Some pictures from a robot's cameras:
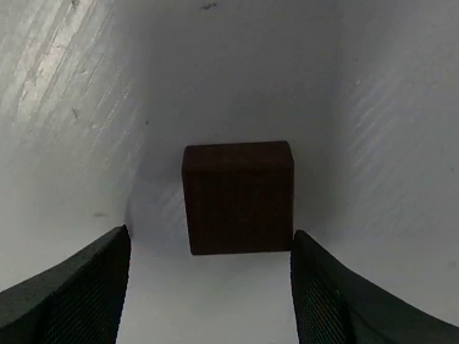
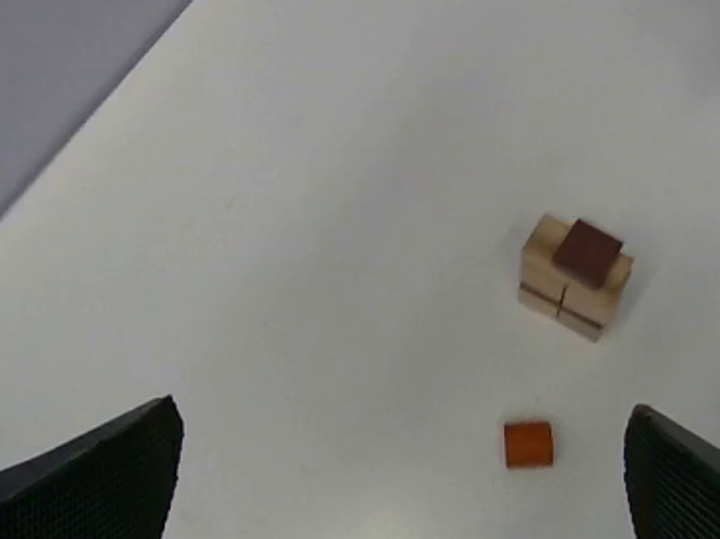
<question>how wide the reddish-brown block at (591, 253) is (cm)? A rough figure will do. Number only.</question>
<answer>3</answer>
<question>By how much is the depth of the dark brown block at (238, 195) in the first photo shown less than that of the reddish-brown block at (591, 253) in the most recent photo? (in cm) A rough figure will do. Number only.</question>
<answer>30</answer>
